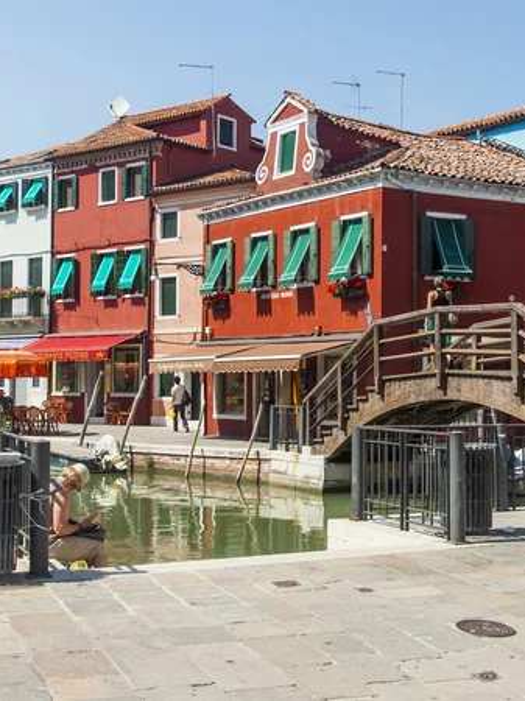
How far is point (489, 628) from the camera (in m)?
5.75
